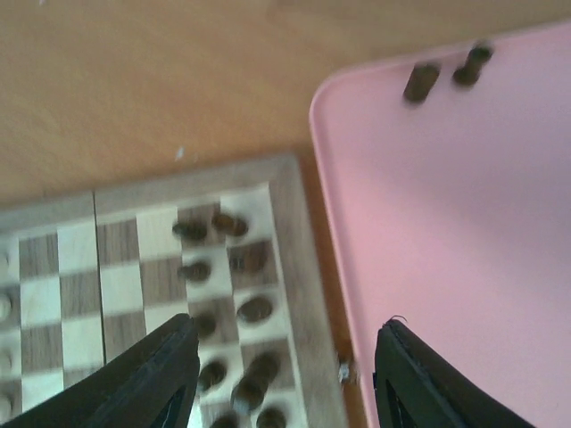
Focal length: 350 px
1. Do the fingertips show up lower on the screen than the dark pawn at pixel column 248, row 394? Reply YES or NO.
NO
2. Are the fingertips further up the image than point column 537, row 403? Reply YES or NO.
YES
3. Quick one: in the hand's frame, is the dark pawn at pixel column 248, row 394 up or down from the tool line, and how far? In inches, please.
down 2.9 inches
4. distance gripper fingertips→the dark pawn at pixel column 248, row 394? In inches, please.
approximately 3.4 inches
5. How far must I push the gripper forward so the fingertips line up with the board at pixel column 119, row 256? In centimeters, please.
approximately 12.4 centimeters
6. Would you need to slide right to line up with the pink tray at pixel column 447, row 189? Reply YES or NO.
YES
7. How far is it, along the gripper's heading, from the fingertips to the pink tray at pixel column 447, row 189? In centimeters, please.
approximately 15.2 centimeters
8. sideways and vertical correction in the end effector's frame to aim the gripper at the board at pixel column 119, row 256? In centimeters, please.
left 11.4 centimeters, down 5.5 centimeters
